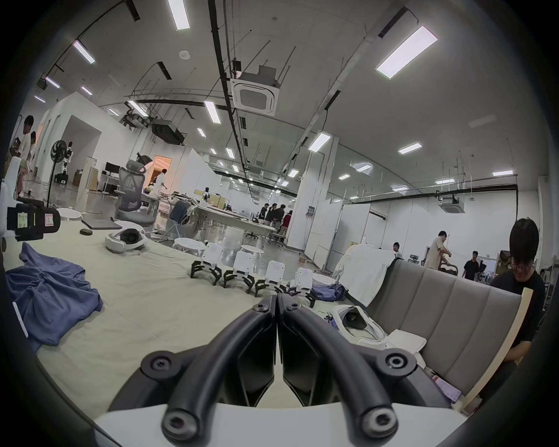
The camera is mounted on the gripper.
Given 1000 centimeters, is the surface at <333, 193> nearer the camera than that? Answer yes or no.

Yes.

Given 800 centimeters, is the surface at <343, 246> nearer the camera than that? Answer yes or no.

Yes.

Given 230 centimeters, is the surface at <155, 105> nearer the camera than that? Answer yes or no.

No.

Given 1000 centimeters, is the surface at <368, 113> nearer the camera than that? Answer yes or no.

Yes.

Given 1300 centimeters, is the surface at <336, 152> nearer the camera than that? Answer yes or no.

Yes.

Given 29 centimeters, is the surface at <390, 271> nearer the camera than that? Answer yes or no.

No.

